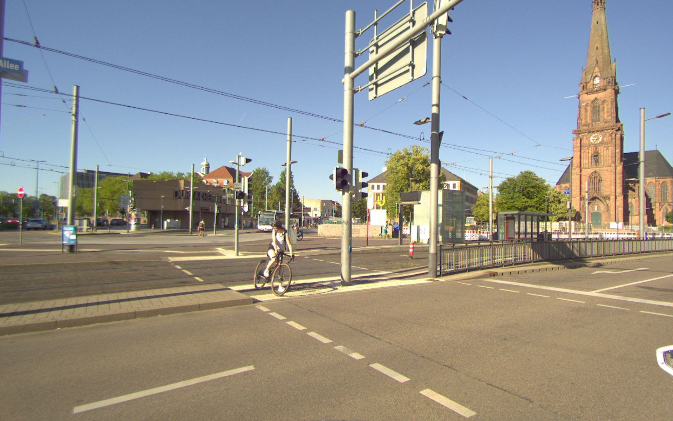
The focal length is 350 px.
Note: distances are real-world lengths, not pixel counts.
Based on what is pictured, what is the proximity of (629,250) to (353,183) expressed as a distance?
68.0 ft

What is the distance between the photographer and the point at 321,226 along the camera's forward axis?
39176mm

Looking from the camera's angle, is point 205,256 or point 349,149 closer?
point 349,149

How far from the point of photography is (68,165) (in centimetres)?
1647

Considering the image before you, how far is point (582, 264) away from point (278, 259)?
45.5 feet

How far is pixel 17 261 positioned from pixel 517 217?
117 feet

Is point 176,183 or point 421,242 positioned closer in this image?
point 421,242

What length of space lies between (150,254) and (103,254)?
1743 millimetres

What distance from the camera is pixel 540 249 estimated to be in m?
14.6

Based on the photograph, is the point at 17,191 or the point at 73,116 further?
the point at 17,191

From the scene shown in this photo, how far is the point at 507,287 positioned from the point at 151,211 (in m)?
62.9

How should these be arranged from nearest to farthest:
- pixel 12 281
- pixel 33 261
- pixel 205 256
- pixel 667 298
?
1. pixel 667 298
2. pixel 12 281
3. pixel 33 261
4. pixel 205 256

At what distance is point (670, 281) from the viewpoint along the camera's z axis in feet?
32.6

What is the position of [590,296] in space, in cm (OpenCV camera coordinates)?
(542, 173, 743)

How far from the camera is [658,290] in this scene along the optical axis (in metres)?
8.33

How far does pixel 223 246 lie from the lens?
1894 centimetres

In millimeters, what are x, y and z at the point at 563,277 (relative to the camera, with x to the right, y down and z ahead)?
(6921, 1899, 10648)

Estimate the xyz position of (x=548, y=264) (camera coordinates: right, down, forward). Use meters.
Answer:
(8.35, 1.96, 13.77)

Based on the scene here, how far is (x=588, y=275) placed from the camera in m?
11.2

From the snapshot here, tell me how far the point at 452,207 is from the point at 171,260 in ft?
71.9

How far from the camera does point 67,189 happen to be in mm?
16358

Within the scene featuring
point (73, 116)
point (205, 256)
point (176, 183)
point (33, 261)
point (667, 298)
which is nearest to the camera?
point (667, 298)

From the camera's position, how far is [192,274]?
1052cm
